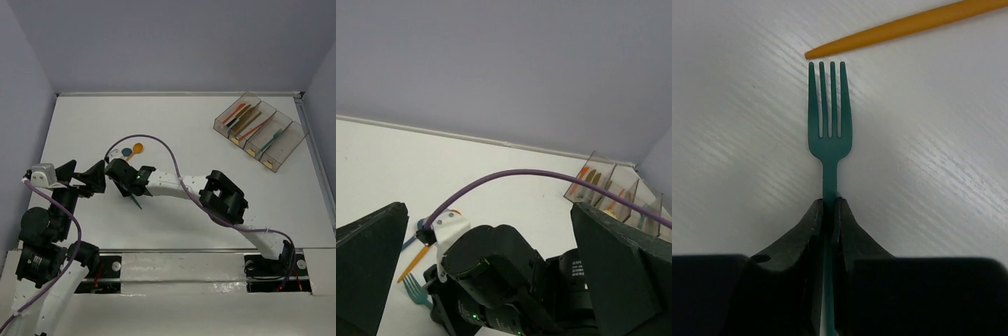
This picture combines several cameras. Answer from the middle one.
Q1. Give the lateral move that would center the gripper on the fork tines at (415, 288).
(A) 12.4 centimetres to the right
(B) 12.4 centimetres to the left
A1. (B) 12.4 centimetres to the left

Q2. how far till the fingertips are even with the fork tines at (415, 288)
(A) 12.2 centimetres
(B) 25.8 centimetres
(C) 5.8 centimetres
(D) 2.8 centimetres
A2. (C) 5.8 centimetres

